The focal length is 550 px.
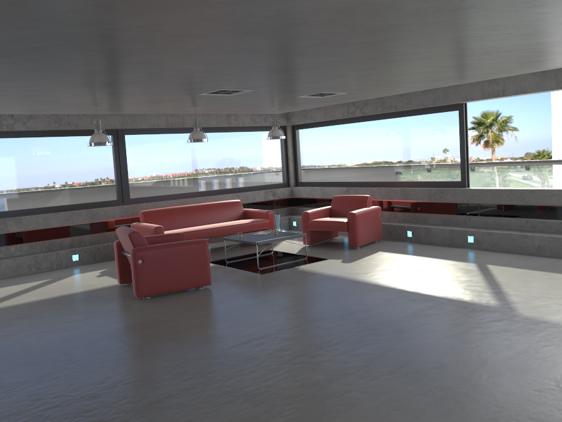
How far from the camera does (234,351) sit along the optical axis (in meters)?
4.98

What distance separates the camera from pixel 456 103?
969 centimetres

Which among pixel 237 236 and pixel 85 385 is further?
pixel 237 236

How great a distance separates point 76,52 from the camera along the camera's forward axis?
4.30 metres

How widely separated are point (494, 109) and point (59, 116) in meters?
20.1

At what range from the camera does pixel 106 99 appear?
741cm

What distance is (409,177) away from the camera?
10768 millimetres

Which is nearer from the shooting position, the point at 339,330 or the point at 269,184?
the point at 339,330

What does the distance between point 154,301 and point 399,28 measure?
4521 mm

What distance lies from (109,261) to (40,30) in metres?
7.08

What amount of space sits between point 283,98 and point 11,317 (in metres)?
4.93

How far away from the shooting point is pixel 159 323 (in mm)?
5989

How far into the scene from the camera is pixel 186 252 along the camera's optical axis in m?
7.28

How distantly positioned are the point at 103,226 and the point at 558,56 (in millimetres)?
8054

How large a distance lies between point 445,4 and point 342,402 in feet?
9.05

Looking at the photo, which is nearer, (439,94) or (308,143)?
(439,94)

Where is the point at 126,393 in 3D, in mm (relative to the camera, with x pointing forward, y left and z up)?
(4193, 1180, -1394)

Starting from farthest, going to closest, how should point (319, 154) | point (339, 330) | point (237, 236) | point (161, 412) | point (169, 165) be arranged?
1. point (319, 154)
2. point (169, 165)
3. point (237, 236)
4. point (339, 330)
5. point (161, 412)

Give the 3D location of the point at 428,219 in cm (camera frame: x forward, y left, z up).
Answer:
(1030, -277, -17)

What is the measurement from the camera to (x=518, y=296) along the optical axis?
20.4ft

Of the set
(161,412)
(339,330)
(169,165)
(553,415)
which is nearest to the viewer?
(553,415)

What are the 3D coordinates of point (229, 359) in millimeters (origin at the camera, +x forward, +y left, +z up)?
(4774, 446, -1290)

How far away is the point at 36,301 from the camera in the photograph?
7.33 metres
